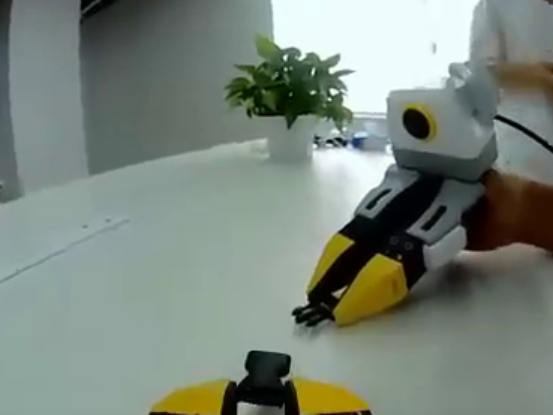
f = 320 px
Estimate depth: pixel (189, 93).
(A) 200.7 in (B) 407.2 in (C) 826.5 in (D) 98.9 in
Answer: (D) 98.9 in
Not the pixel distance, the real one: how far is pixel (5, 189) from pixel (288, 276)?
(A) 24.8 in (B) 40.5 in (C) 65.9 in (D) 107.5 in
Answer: (D) 107.5 in
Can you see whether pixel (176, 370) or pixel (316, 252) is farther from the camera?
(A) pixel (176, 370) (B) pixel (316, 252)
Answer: (B) pixel (316, 252)
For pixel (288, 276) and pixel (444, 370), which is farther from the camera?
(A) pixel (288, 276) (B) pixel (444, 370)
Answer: (A) pixel (288, 276)
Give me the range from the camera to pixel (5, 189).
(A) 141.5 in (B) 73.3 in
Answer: (B) 73.3 in
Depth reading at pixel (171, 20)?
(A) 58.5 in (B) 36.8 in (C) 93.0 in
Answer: (C) 93.0 in
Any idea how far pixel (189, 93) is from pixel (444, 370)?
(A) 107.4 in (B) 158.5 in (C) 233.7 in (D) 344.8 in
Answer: (A) 107.4 in
